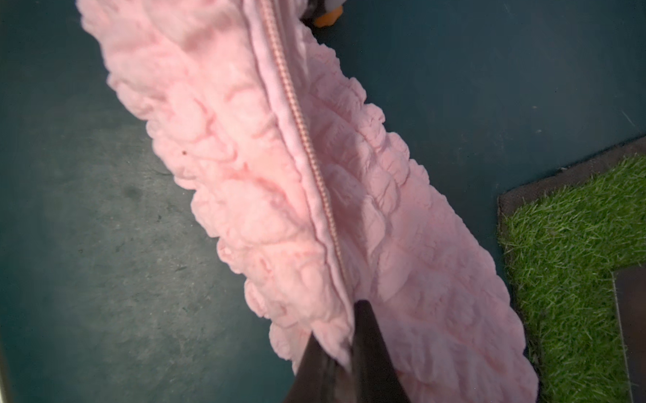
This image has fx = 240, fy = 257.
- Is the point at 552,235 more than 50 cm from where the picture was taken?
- No.
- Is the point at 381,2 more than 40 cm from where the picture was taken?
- No.
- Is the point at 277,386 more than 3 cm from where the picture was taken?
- Yes.
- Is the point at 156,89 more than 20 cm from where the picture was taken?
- No.
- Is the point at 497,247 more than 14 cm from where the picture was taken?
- Yes.
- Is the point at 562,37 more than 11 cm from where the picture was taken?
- Yes.
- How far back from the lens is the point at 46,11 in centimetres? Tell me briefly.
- That's 17 cm.
